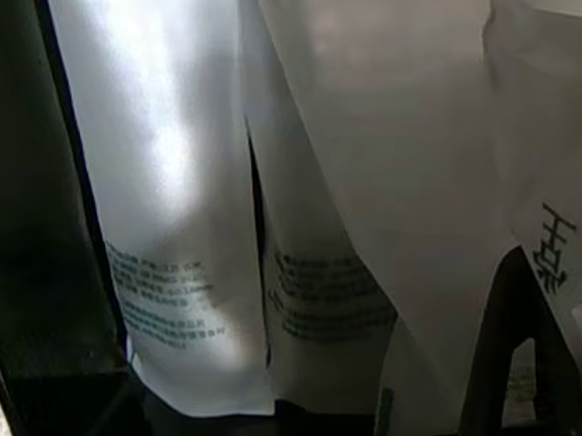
In camera coordinates, the spot at [163, 3] has a depth of 14.4 centimeters.
The spot at [178, 257] lies at roughly 15.6 centimeters from the camera.
The distance between the lens and the spot at [185, 285] is 15.8 centimeters.
